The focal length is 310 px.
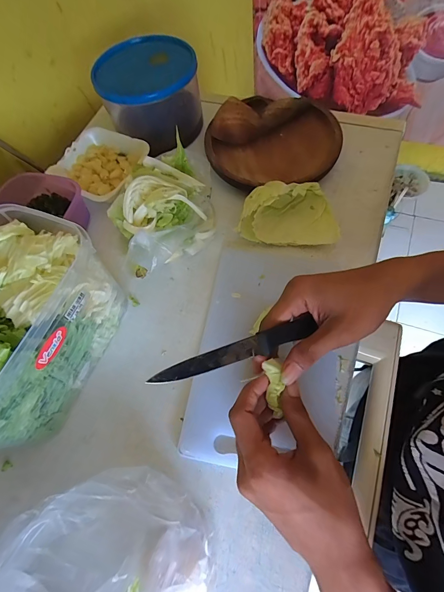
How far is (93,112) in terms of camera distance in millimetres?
622

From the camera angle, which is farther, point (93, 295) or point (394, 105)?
point (394, 105)

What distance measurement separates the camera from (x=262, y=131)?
1.473 feet

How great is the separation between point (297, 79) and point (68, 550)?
1.679 m

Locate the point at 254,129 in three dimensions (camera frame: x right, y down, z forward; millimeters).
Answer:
(47, -238, 441)

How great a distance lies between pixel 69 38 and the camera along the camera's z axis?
0.525m

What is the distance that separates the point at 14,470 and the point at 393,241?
61.83 inches

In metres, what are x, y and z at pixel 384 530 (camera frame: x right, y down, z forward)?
(0.176, 0.254, 0.335)

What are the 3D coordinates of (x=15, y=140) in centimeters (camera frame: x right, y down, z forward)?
(-33.9, -25.5, 50.8)

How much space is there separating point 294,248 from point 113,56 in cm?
37.4

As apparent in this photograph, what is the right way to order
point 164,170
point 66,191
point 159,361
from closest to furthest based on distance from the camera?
1. point 159,361
2. point 164,170
3. point 66,191

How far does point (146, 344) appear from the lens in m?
0.363

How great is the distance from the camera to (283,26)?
3.932 feet

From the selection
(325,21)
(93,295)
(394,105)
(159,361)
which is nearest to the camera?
(93,295)

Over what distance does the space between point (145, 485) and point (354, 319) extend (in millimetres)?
224

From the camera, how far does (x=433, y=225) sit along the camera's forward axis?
144.3 cm

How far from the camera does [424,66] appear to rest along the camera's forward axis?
1.172m

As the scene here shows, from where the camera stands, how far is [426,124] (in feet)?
4.398

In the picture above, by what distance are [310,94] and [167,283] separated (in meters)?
1.454

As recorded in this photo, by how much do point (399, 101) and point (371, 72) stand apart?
183 mm

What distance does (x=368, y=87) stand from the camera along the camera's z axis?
129.5cm

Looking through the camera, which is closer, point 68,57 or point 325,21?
point 68,57

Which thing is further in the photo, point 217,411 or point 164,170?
point 164,170
